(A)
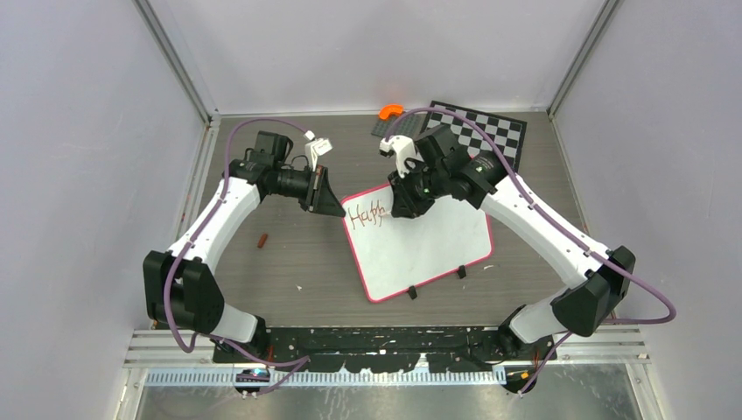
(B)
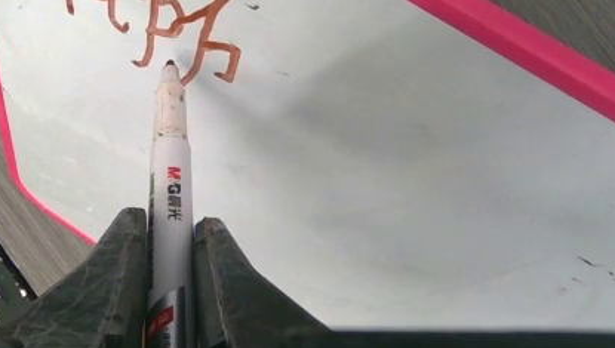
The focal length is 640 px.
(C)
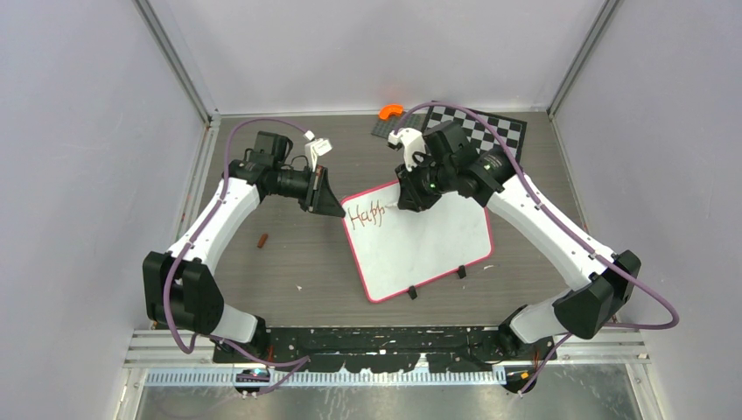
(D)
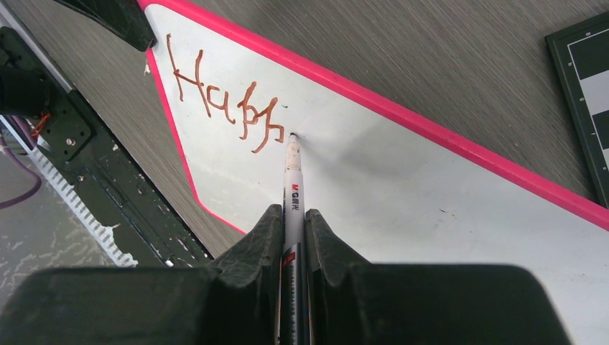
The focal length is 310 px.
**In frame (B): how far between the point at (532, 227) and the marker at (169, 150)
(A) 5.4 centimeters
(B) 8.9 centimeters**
(B)

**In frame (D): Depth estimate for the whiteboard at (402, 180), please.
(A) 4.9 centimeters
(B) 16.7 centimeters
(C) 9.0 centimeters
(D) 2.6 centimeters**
(B)

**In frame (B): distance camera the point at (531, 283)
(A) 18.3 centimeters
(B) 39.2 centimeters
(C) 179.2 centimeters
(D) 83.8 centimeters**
(A)

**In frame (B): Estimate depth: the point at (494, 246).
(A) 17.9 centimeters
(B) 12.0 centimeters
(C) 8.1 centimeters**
(A)

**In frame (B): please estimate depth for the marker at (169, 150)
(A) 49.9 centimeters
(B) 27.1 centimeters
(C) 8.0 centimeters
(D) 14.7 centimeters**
(D)

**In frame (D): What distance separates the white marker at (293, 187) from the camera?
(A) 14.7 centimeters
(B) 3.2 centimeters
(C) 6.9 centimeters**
(A)

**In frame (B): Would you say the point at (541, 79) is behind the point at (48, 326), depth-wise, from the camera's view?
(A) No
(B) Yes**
(B)

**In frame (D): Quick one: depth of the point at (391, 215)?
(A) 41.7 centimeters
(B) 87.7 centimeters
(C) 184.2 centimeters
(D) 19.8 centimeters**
(D)

